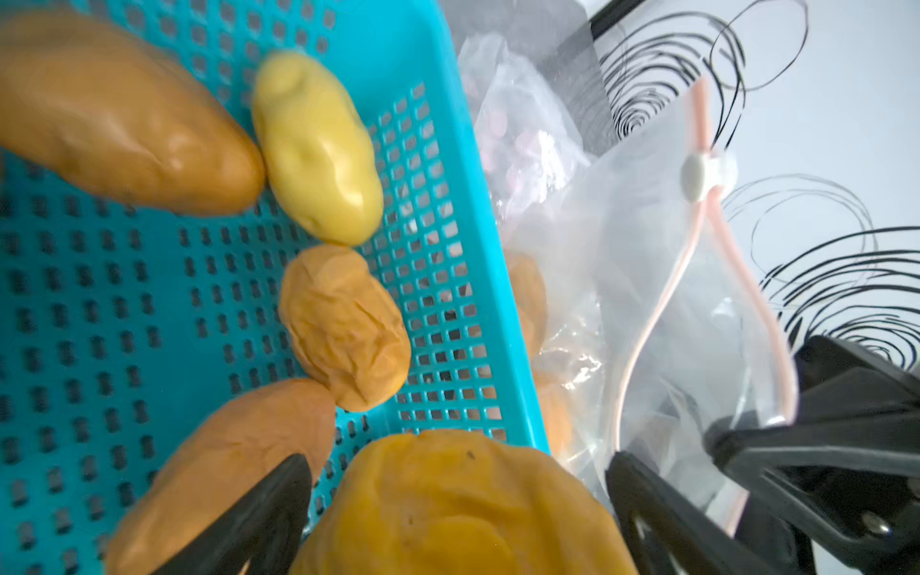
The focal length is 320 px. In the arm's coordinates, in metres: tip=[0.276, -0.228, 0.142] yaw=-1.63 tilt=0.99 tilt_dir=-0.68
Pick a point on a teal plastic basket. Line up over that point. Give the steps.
Teal plastic basket: pixel (142, 330)
Going straight down, the gripper lands at: (341, 440)
Offset right in the picture ≈ -0.081 m
Offset up in the picture ≈ 0.047 m
Picture right, in the arm's axes = (cos(yaw), sin(yaw)) = (cos(-1.63), sin(-1.63)) = (-0.059, -0.998)
Picture up, in the arm's axes = (-sin(yaw), cos(yaw)) = (0.998, -0.059)
Move = offset right * picture right + offset up * picture up = -0.081 * (-0.059, -0.998) + 0.047 * (0.998, -0.059) = (0.052, 0.078) m
Target = tip + move = (0.276, -0.228) + (0.052, 0.078) = (0.328, -0.150) m
Distance to move = sqrt(0.052^2 + 0.078^2) = 0.094 m
Lined up already (within 0.02 m)? 0.094 >= 0.02, so no
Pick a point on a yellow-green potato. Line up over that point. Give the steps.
Yellow-green potato: pixel (314, 140)
Going straight down, the gripper lands at: (341, 440)
Offset right in the picture ≈ -0.035 m
Offset up in the picture ≈ 0.130 m
Picture right, in the arm's axes = (cos(yaw), sin(yaw)) = (cos(-1.63), sin(-1.63)) = (-0.059, -0.998)
Picture up, in the arm's axes = (-sin(yaw), cos(yaw)) = (0.998, -0.059)
Move = offset right * picture right + offset up * picture up = -0.035 * (-0.059, -0.998) + 0.130 * (0.998, -0.059) = (0.132, 0.027) m
Target = tip + move = (0.276, -0.228) + (0.132, 0.027) = (0.408, -0.201) m
Distance to move = sqrt(0.132^2 + 0.027^2) = 0.135 m
Lined up already (within 0.02 m)? 0.135 >= 0.02, so no
